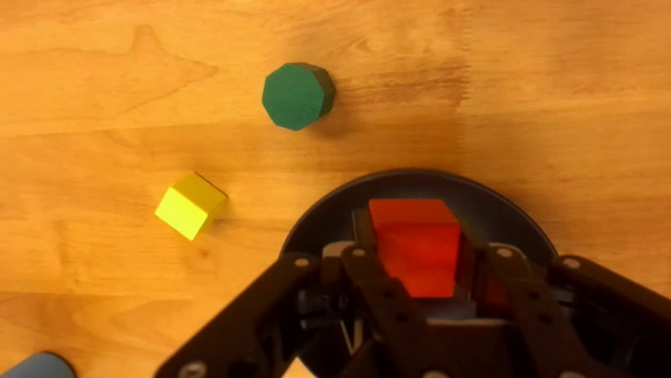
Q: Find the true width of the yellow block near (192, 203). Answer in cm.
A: roughly 3.8 cm
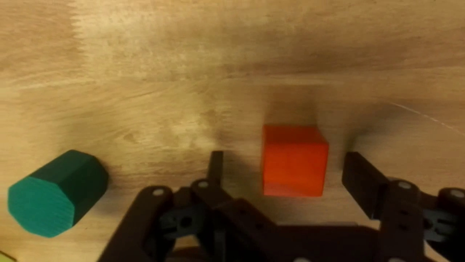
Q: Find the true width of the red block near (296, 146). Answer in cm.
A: roughly 3.2 cm
